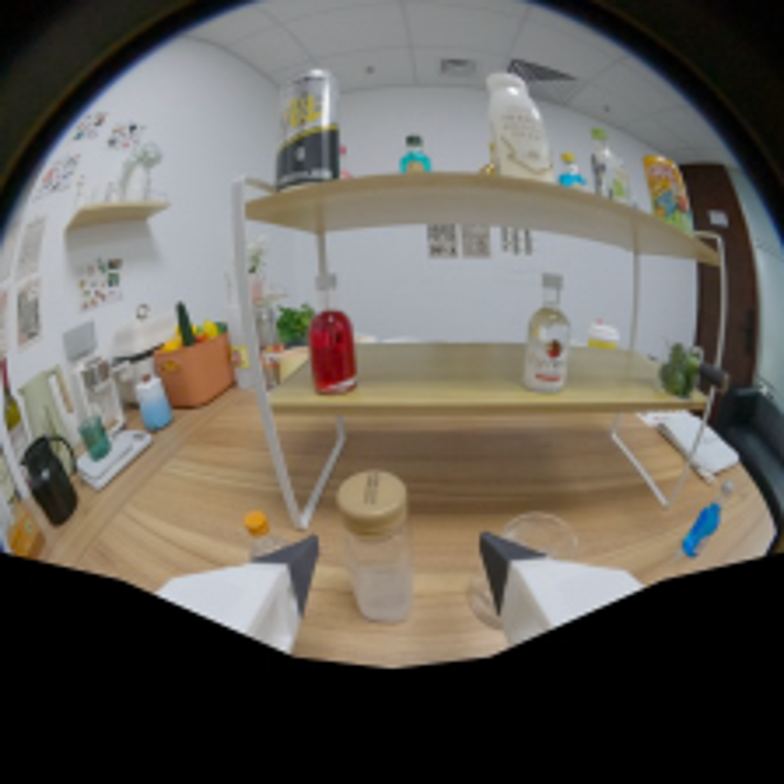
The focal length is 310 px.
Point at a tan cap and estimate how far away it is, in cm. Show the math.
Pixel: (372, 502)
Opposite edges: (337, 502), (404, 502)
Apparent span = 404 - 337 = 67 px
Physical span ≈ 3.6 cm
Distance from the camera = focal length · physical span / apparent span = 310 · 3.6 / 67 = 16.7 cm
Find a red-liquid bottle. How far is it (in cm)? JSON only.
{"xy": [330, 334], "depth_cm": 23.7}
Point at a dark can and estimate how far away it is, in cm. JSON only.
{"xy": [309, 152], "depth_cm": 17.1}
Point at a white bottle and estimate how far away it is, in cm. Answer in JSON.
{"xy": [519, 152], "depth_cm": 16.7}
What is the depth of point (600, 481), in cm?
34.1
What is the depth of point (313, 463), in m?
0.43
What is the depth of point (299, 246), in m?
1.89
